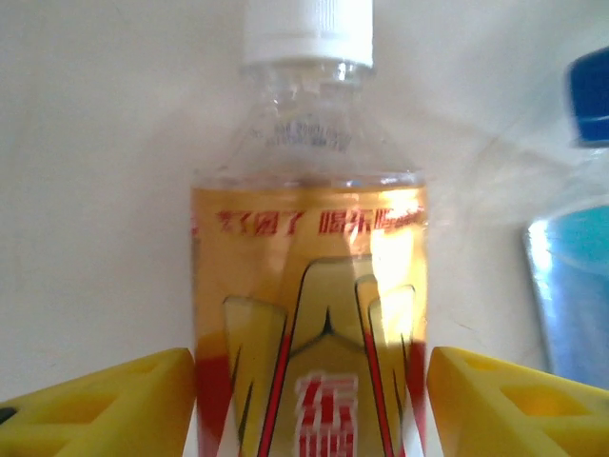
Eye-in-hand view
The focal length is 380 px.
Of the spot at pixel column 248, row 251 and the spot at pixel column 448, row 220, the camera is closer to the spot at pixel column 248, row 251.
From the look of it, the spot at pixel column 185, row 340 is 134 mm from the camera.
Relative to the camera, the spot at pixel column 486, row 185 sits at a depth of 125 mm.
